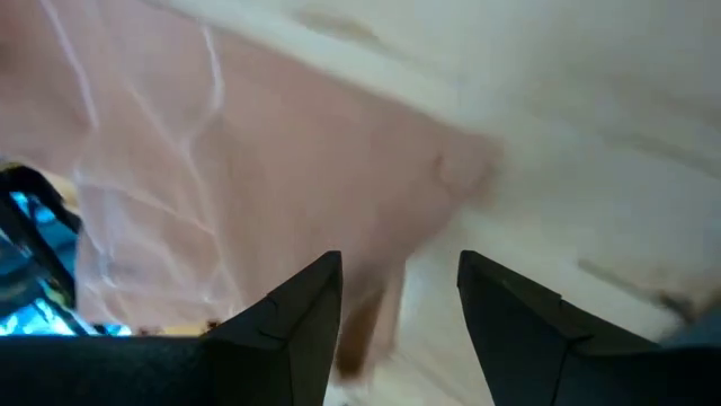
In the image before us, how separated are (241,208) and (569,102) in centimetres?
18.5

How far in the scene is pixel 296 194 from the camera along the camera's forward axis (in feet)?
0.62

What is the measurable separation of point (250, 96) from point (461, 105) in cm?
10.7

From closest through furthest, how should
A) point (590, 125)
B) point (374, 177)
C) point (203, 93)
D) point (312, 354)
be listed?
point (312, 354) → point (590, 125) → point (374, 177) → point (203, 93)

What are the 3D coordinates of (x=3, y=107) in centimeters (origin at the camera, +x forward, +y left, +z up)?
(28.9, 28.7, 7.9)

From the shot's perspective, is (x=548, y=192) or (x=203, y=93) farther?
(x=203, y=93)

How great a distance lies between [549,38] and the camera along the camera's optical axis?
0.09 metres

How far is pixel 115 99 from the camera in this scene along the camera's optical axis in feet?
0.83

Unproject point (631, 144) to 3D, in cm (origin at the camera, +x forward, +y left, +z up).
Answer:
(9.0, -6.7, 1.5)

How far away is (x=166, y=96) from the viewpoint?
220mm

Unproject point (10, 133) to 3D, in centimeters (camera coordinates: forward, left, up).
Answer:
(29.6, 29.0, 6.0)

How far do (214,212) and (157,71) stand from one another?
0.09m

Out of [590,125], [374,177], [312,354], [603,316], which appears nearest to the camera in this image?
[312,354]

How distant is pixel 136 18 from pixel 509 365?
242mm

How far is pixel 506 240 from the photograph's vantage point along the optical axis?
0.13 metres

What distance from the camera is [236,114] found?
18.8 centimetres

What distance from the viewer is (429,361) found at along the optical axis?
195 mm

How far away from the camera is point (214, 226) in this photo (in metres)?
0.25

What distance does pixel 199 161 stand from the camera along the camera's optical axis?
0.745 ft

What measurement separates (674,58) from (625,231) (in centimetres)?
4.6

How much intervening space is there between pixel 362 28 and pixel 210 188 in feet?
0.51

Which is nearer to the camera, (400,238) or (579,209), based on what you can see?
(579,209)

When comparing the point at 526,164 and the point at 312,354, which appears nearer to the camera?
the point at 312,354
